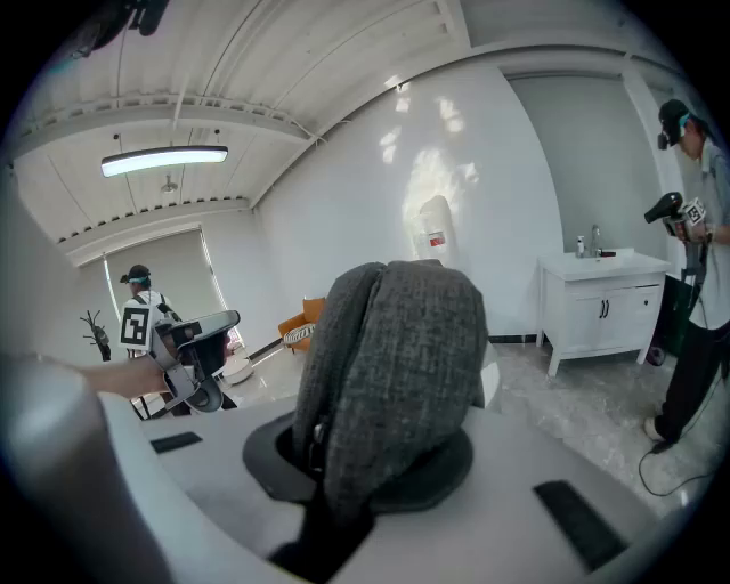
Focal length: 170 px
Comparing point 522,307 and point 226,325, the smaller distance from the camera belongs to point 226,325.
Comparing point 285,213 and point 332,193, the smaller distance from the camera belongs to point 332,193.
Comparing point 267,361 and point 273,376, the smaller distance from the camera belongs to point 273,376.
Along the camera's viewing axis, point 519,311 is 1.23 m out.
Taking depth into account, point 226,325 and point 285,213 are 2.71 m apart.
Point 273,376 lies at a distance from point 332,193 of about 2.42 m.
